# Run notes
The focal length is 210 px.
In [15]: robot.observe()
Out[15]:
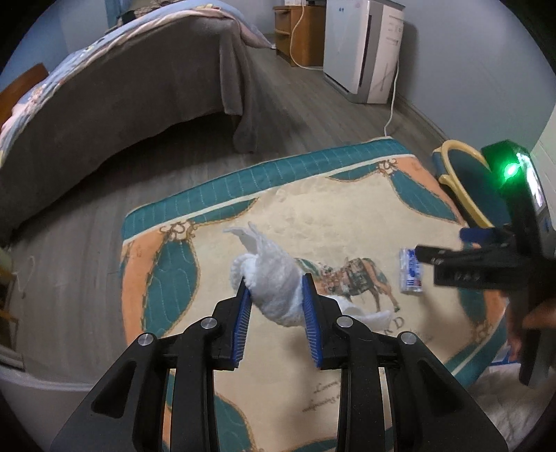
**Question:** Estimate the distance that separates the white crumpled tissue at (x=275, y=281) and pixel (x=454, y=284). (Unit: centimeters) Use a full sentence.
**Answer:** Pixel (x=454, y=284) lies at a distance from the white crumpled tissue at (x=275, y=281) of about 14.1 centimeters.

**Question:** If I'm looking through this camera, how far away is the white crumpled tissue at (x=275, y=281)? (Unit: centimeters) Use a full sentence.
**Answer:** The depth of the white crumpled tissue at (x=275, y=281) is 11.5 centimeters.

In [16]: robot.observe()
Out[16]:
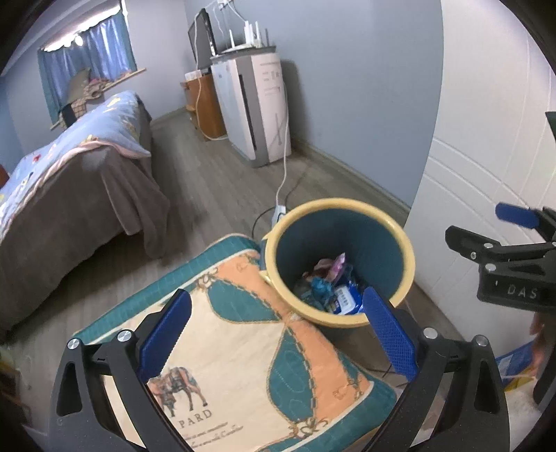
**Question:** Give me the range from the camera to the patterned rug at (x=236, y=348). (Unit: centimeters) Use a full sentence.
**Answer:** The patterned rug at (x=236, y=348) has a depth from the camera of 27.9 centimeters.

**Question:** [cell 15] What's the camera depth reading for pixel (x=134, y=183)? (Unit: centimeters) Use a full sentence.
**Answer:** Pixel (x=134, y=183) is at a depth of 63.3 centimeters.

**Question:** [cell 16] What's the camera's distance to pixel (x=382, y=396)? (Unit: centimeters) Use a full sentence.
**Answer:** The camera is separated from pixel (x=382, y=396) by 19.7 centimeters.

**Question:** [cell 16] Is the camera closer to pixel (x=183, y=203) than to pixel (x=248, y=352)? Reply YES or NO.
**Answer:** NO

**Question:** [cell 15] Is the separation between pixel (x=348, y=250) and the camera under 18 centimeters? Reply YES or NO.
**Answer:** NO

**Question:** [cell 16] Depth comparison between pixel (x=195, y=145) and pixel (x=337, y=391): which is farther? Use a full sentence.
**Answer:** Of pixel (x=195, y=145) and pixel (x=337, y=391), the one farther from the camera is pixel (x=195, y=145).

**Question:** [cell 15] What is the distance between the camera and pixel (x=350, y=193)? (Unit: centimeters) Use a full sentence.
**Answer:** Pixel (x=350, y=193) is at a depth of 28.2 centimeters.

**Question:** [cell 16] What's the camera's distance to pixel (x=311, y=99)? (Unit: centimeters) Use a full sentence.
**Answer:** The distance between the lens and pixel (x=311, y=99) is 80.6 centimeters.

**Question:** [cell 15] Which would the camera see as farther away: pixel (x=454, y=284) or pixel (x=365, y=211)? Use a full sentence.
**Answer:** Of pixel (x=454, y=284) and pixel (x=365, y=211), the camera is farther from pixel (x=365, y=211).

